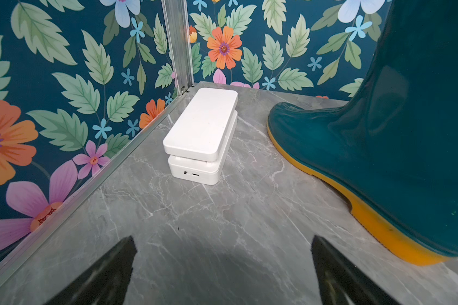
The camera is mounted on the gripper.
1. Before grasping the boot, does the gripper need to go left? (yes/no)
No
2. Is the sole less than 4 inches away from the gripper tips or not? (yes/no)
No
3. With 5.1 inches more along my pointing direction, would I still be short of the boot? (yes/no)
No
